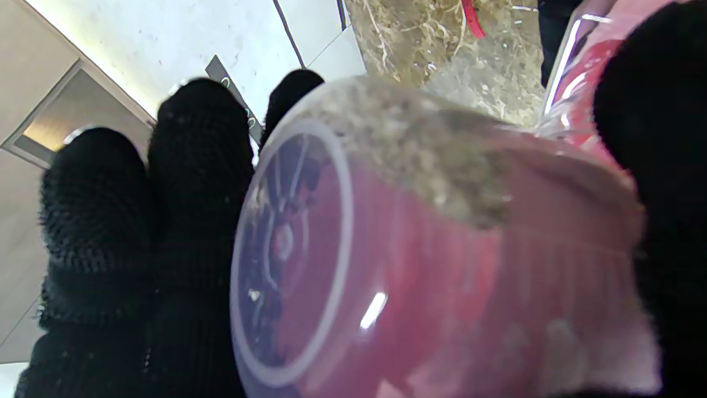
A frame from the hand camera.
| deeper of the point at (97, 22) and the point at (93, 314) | The point at (97, 22). |
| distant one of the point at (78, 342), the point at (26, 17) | The point at (26, 17). |
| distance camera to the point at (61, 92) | 20.5 inches. |
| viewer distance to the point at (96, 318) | 3.1 inches. |
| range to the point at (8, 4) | 16.7 inches. |
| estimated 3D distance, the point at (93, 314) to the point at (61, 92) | 22.6 inches. |
